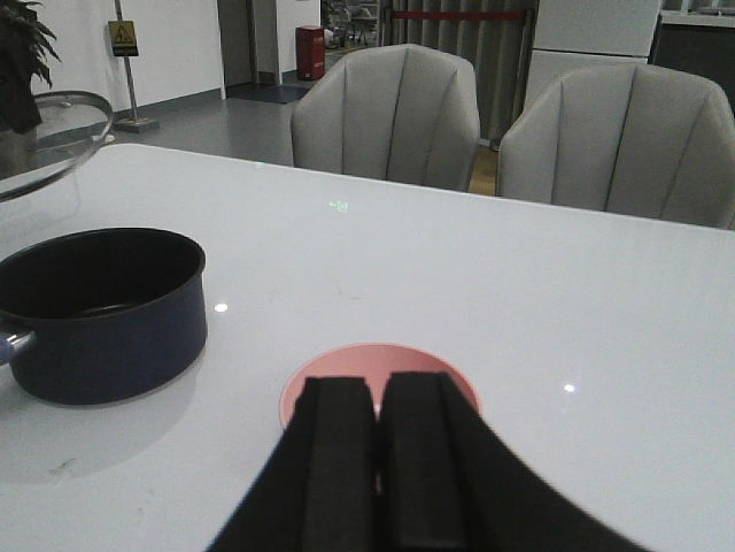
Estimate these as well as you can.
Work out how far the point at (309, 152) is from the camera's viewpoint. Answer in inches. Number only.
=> 52.9
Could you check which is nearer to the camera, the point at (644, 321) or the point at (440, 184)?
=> point at (644, 321)
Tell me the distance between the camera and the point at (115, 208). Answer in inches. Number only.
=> 32.5
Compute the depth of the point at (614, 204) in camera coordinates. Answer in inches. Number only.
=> 47.0
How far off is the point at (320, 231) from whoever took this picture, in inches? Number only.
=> 30.1
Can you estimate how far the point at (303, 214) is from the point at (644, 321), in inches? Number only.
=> 18.4
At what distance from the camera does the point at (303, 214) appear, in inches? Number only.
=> 32.2
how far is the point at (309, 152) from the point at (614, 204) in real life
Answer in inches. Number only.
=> 27.3
